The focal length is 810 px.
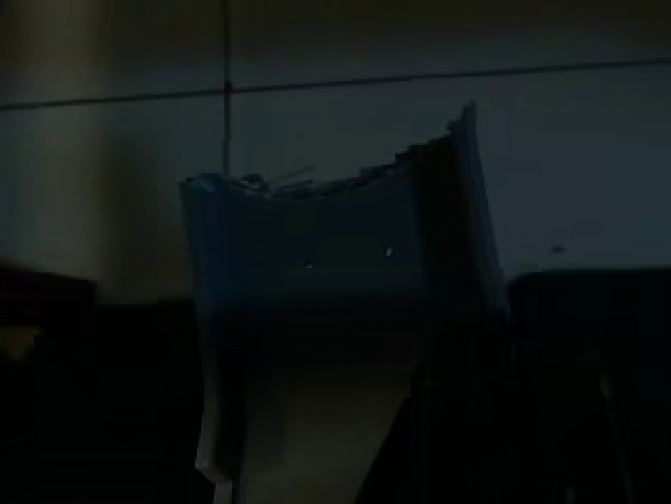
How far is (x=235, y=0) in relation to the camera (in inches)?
28.69

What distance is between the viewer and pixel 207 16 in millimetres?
730

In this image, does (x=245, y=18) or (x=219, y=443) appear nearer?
(x=219, y=443)

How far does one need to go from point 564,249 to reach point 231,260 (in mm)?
537

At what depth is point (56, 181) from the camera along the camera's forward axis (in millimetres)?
734

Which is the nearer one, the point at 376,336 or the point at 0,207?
the point at 376,336

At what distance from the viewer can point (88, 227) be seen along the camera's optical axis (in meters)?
0.722

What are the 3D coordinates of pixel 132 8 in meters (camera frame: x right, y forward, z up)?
(-0.184, 0.744, 0.224)

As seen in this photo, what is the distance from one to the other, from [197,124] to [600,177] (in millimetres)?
352

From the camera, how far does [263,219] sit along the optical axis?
14.1 centimetres

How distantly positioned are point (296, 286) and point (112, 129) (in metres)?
0.638

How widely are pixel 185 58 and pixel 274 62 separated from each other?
0.269 ft

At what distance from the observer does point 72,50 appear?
74.9 centimetres

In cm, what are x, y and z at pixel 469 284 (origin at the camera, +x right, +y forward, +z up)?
(2.3, 13.1, -0.5)

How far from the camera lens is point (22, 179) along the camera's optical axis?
740mm

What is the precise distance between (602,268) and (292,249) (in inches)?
21.26

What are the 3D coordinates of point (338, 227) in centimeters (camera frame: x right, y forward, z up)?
(0.1, 13.5, 0.4)

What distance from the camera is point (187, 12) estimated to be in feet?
2.408

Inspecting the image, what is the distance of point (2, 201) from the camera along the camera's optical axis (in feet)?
2.429

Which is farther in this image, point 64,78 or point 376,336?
point 64,78

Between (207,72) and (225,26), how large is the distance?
4.5cm
